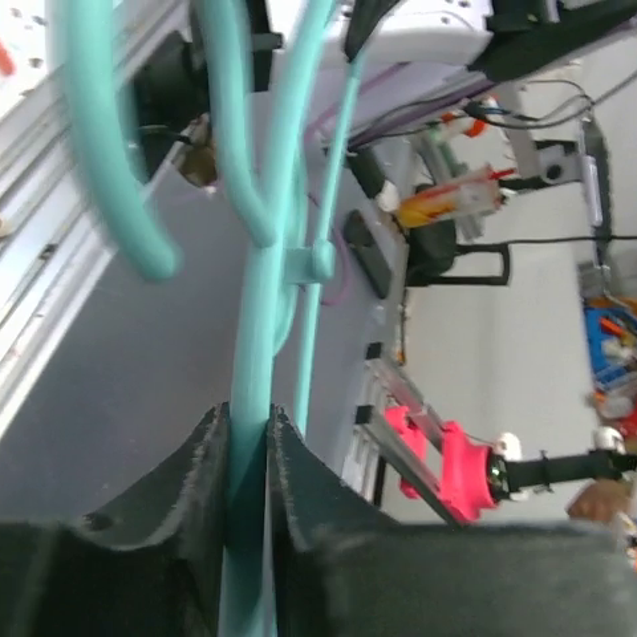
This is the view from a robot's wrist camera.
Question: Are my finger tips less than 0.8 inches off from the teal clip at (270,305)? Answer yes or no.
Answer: no

